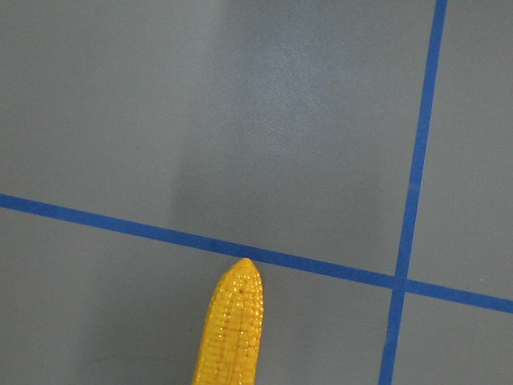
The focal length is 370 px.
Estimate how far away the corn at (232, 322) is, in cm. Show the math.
Real size ≈ 3.7 cm
Edges: (206, 319), (260, 327)
Size in pixels = √((260 − 206)² + (327 − 319)²) = 55 px
Distance from the camera = focal length × real size / size in pixels = 370 × 3.7 / 55 = 24.9 cm
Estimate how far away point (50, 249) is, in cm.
28.2
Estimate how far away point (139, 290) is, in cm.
28.0
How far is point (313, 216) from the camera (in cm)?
29.3
